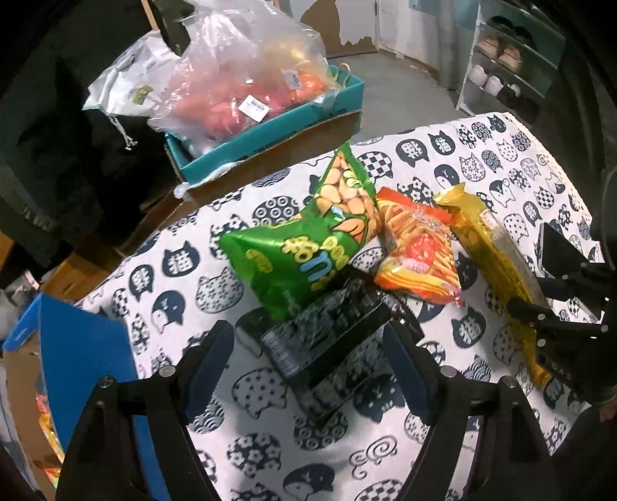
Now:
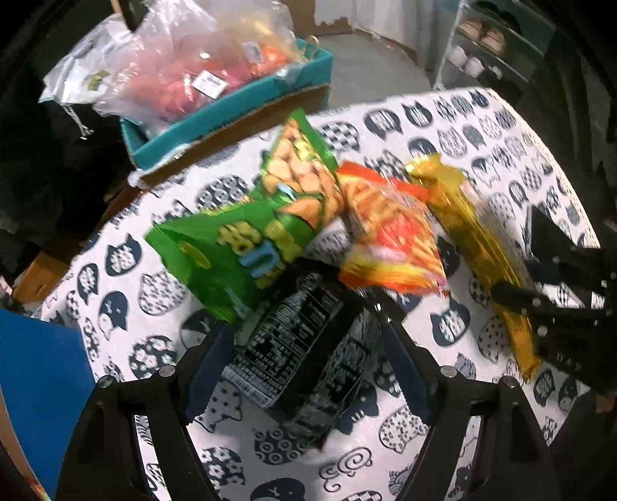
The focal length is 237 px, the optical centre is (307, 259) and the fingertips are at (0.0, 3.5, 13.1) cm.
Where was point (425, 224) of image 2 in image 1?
[446, 243]
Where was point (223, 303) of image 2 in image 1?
[276, 303]
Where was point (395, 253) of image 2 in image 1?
[421, 265]
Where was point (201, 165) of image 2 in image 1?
[255, 185]
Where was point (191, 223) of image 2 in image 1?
[254, 234]
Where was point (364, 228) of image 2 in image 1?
[397, 244]
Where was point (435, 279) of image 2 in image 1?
[452, 289]
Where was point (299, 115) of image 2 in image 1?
[345, 148]
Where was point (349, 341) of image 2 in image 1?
[373, 339]
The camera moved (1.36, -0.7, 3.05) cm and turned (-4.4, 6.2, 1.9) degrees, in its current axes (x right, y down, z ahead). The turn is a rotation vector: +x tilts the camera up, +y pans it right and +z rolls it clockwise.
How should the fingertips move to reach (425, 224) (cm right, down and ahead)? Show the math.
Same point in image 1: (446, 243)
Lens distortion: too large to triangulate
Depth ≈ 13.4 cm
Right of the camera ≈ 7.4 cm
Down from the camera ≈ -2.2 cm
From the fingertips = (right, down, depth) − fingertips = (7.4, -2.2, 13.4) − (0.0, 3.5, 13.1) = (7.4, -5.7, 0.3) cm
Between the fingers? no
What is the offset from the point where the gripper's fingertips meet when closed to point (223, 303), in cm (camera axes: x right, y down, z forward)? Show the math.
Same point in image 1: (276, 303)
Lens distortion: too large to triangulate
Depth ≈ 13.7 cm
Right of the camera ≈ -5.1 cm
Down from the camera ≈ 2.7 cm
From the fingertips = (right, down, depth) − fingertips = (-5.1, 2.7, 13.7) − (0.0, 3.5, 13.1) = (-5.1, -0.8, 0.6) cm
Between the fingers? no
